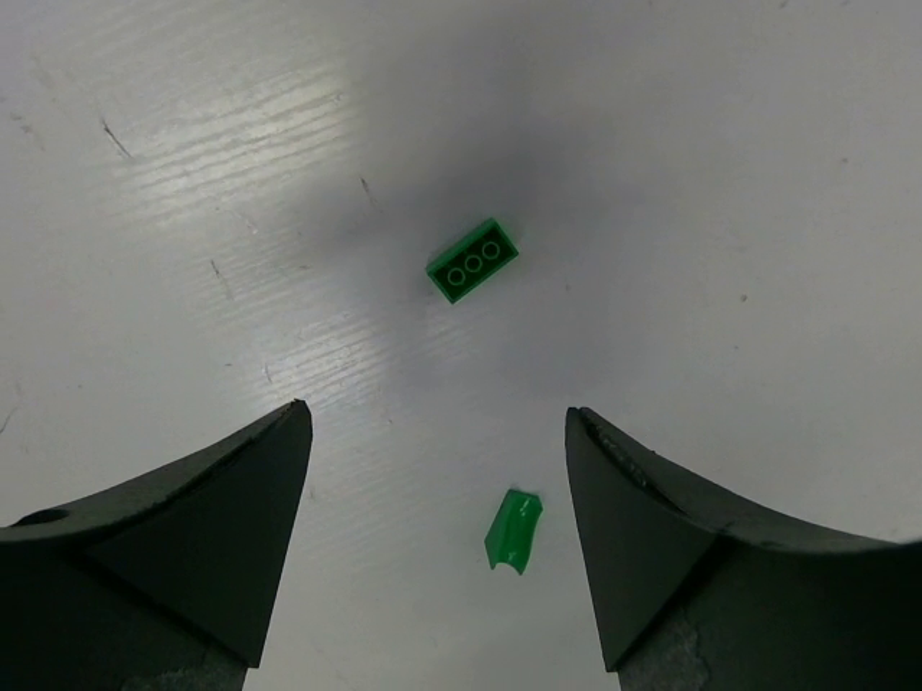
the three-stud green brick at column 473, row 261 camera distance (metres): 0.21
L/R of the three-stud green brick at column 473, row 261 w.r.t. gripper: right
